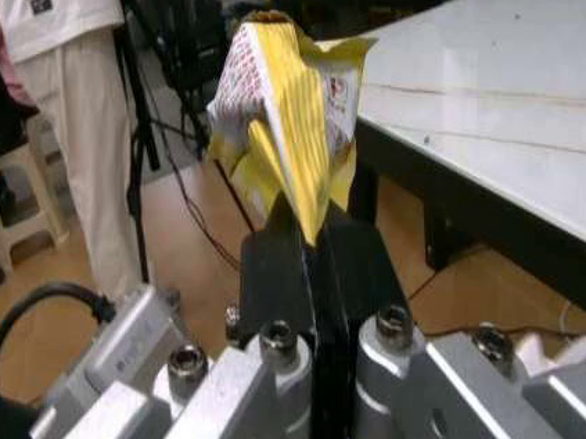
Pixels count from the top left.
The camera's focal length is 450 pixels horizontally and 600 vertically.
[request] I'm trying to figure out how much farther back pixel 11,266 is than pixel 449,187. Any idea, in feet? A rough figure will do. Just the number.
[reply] 6
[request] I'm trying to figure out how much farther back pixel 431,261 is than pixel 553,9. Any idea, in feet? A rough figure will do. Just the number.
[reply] 3
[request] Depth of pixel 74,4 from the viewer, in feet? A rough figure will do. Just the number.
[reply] 3
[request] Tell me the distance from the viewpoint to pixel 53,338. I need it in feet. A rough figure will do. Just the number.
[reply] 5
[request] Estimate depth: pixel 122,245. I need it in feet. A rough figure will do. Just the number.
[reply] 4
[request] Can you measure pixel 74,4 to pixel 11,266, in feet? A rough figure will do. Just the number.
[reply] 5
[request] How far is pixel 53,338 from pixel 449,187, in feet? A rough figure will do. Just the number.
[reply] 6
